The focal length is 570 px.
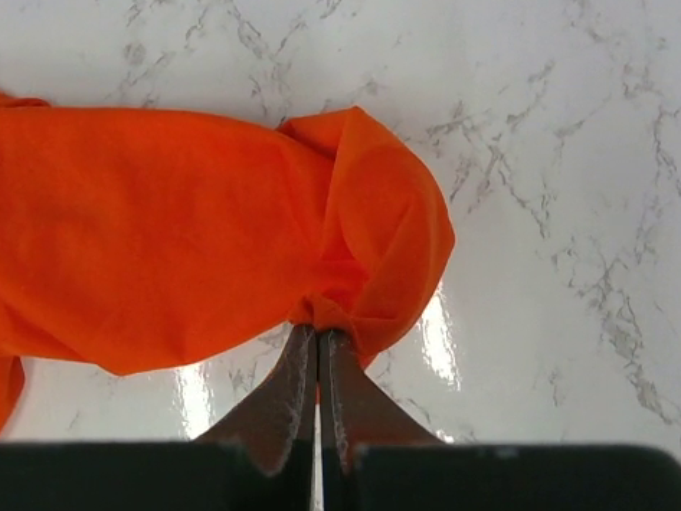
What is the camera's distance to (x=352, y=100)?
0.308m

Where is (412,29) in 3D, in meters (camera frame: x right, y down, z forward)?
(0.039, -0.122, 0.306)

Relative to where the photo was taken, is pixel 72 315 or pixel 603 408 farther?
pixel 603 408

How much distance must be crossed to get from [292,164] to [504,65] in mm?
128

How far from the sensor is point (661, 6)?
0.986ft

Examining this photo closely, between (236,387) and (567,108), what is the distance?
23.6 cm

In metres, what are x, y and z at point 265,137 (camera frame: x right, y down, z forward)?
(-0.038, -0.059, 0.281)

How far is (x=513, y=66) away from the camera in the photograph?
0.996 ft

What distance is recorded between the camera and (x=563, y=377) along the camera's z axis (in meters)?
0.304

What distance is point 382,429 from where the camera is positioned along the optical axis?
81 millimetres

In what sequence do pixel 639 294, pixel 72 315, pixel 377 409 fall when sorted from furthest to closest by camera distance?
pixel 639 294 → pixel 72 315 → pixel 377 409

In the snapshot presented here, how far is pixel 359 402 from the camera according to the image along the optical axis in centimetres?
9.2

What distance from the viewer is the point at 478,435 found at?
30.7cm

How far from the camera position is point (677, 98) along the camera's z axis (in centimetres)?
30.0

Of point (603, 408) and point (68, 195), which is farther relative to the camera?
point (603, 408)

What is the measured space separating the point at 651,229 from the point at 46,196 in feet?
1.028

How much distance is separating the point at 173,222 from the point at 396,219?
0.114 metres

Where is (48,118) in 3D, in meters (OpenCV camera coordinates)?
(-0.148, -0.069, 0.281)

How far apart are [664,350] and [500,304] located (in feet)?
0.296

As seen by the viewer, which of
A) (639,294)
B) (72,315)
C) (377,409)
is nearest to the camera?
(377,409)

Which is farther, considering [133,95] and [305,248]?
[133,95]

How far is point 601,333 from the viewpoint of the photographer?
30.3cm

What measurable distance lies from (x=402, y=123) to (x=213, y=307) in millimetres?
140
